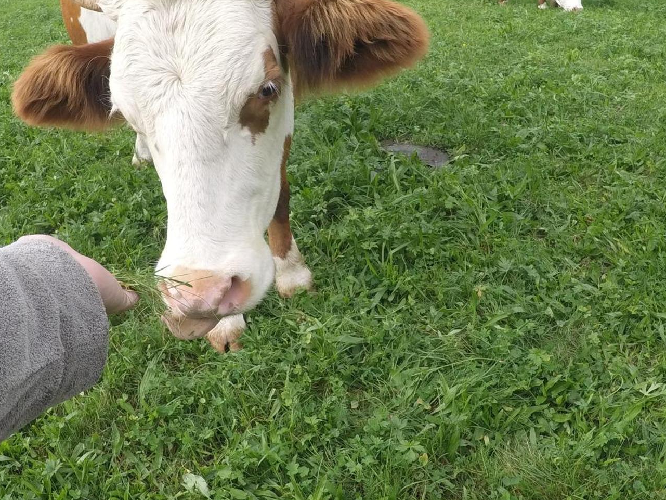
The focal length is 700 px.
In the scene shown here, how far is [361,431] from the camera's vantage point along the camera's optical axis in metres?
2.90

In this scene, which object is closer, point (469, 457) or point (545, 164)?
point (469, 457)

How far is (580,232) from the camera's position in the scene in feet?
13.6

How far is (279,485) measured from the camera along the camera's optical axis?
263 centimetres

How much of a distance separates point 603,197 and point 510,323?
153 cm

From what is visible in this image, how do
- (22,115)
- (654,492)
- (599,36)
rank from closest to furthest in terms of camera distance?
(654,492) < (22,115) < (599,36)

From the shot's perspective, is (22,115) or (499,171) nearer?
(22,115)

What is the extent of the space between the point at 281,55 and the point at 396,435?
1682mm

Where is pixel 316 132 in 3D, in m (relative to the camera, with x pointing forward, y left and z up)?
(5.39, 0.13, 0.90)

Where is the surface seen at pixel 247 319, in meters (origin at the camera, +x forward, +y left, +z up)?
(3.65, 0.44, -0.36)

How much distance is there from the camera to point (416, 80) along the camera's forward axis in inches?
264

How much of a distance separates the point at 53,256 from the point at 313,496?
149 cm

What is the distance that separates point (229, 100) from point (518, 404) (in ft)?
5.63

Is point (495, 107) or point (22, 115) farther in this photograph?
point (495, 107)

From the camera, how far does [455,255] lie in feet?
13.0

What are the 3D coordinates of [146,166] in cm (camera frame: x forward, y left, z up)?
(523, 140, 63)

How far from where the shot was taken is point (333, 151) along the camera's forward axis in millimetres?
5027

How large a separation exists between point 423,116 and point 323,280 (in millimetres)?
2370

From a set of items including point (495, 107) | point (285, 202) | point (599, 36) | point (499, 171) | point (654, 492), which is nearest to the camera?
point (654, 492)

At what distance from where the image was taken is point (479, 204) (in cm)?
436

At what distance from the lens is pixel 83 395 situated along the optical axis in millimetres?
3062

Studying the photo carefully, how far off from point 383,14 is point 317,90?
1.59 ft

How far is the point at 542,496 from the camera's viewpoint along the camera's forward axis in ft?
8.40
